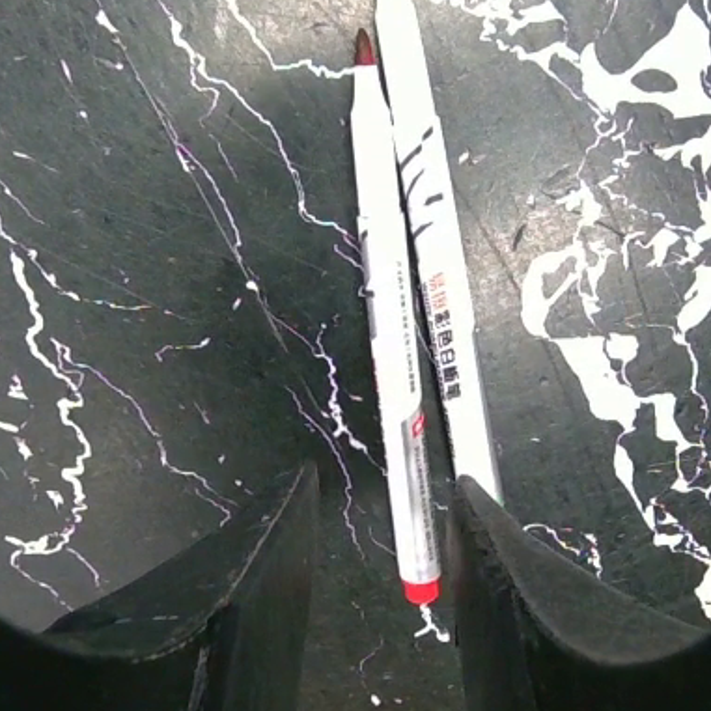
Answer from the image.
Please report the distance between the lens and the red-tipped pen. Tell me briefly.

Approximately 5.7 in.

